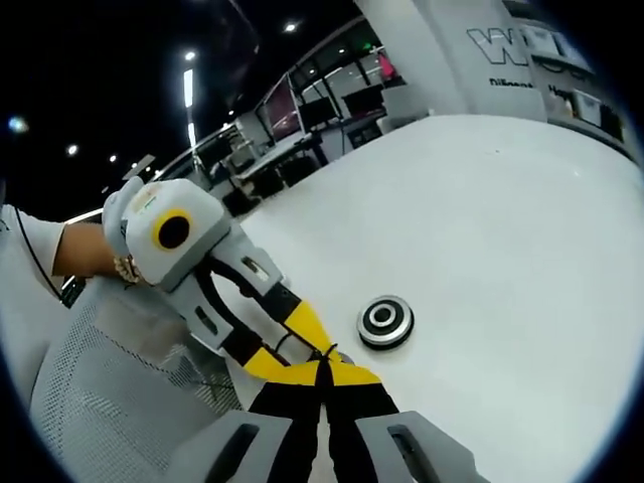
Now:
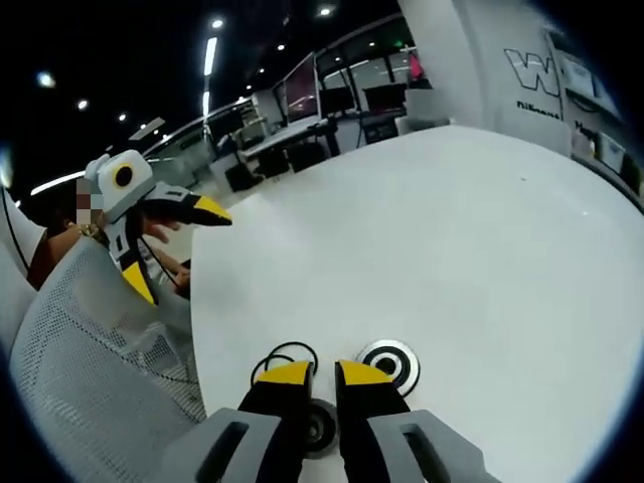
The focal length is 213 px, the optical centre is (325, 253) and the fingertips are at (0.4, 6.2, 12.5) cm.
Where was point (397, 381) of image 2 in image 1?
[391, 327]
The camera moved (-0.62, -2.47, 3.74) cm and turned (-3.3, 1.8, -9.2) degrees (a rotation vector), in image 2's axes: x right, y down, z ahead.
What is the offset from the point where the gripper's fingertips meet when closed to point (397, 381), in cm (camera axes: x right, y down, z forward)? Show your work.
Match in image 1: (391, 327)
Lens distortion: too large to triangulate
Depth by eye ≈ 10.2 cm
Right of the camera ≈ 4.1 cm
Down from the camera ≈ 7.4 cm
Offset = (right, down, depth) - fingertips = (4.1, 7.4, 10.2) - (0.4, 6.2, 12.5) = (3.7, 1.2, -2.3) cm
Between the fingers? maybe
